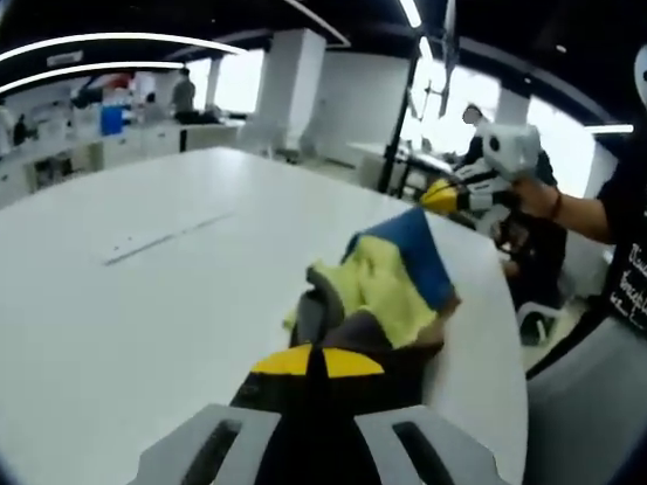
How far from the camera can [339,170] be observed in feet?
14.131

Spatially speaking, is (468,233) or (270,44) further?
(270,44)

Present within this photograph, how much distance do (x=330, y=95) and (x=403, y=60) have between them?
158.7 cm

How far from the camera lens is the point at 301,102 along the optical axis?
149.91 inches

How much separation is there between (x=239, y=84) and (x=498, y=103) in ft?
16.588

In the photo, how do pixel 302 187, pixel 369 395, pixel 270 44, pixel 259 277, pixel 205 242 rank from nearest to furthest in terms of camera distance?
pixel 369 395, pixel 259 277, pixel 205 242, pixel 302 187, pixel 270 44

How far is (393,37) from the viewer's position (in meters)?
3.115

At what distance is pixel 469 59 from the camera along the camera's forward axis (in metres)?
2.923

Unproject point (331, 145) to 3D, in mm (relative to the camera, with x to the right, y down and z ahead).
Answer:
(167, -1861, 4520)

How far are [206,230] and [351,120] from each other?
14.724 feet

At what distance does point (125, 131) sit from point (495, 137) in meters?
2.465

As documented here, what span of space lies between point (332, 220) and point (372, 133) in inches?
164.88

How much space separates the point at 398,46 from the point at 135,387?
5190 mm

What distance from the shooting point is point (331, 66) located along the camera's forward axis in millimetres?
3988

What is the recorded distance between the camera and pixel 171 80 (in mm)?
3827

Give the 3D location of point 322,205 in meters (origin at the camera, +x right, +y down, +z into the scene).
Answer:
(-0.003, -0.090, 0.595)

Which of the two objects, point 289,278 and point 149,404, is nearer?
point 149,404

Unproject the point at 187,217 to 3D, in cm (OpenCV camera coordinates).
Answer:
(-25.1, -4.6, 41.1)

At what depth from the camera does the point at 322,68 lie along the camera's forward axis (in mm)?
4059

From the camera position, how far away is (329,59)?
3.953 meters

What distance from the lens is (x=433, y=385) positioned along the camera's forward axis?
0.683ft

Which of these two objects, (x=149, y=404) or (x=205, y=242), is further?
(x=205, y=242)

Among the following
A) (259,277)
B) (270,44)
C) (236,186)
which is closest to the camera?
(259,277)
